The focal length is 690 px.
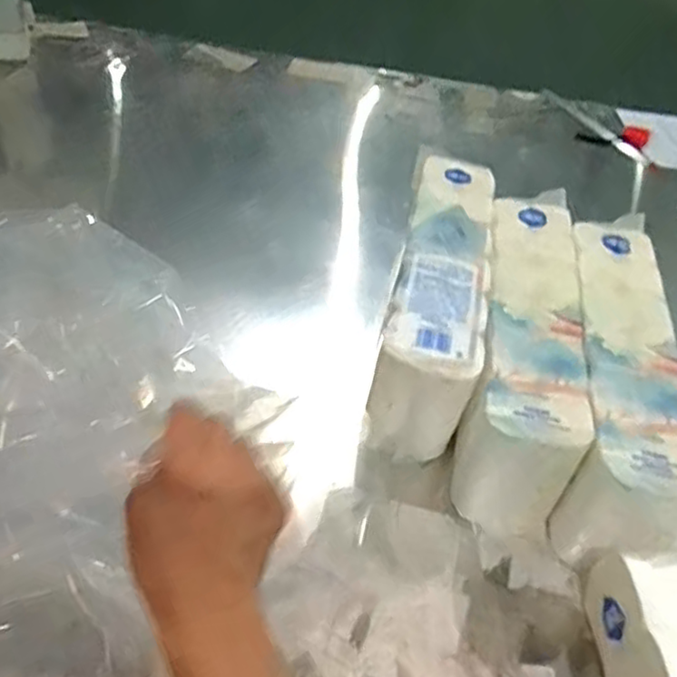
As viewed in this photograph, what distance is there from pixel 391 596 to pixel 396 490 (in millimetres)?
126

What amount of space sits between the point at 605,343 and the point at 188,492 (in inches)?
18.29

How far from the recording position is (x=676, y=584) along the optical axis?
520 mm

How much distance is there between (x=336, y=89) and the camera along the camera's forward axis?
1.30 m

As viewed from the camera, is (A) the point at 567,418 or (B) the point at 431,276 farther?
(B) the point at 431,276

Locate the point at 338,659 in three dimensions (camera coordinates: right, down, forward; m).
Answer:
(0.000, 0.257, 0.551)

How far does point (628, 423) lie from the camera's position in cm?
59.1

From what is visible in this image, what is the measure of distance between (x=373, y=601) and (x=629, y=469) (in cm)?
23.9

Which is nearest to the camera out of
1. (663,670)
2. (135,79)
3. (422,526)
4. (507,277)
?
(663,670)

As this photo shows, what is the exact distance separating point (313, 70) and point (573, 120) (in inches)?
20.08

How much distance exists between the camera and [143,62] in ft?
4.36

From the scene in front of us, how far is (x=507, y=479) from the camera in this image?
23.84 inches

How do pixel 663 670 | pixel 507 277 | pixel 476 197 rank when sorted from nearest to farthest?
pixel 663 670 → pixel 507 277 → pixel 476 197

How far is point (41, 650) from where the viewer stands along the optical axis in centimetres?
52.6

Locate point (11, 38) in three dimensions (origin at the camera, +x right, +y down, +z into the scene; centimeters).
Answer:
(-58.8, -53.9, 124.1)

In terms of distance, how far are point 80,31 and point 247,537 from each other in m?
1.31

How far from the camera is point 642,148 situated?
1256 millimetres

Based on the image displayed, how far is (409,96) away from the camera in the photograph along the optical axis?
4.368 feet

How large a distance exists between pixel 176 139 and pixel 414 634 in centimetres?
90.1

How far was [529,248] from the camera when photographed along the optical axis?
2.563 feet

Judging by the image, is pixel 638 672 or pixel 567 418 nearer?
pixel 638 672

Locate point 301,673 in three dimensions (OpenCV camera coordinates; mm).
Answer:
(-29, 263, 540)

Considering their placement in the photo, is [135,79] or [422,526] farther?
[135,79]
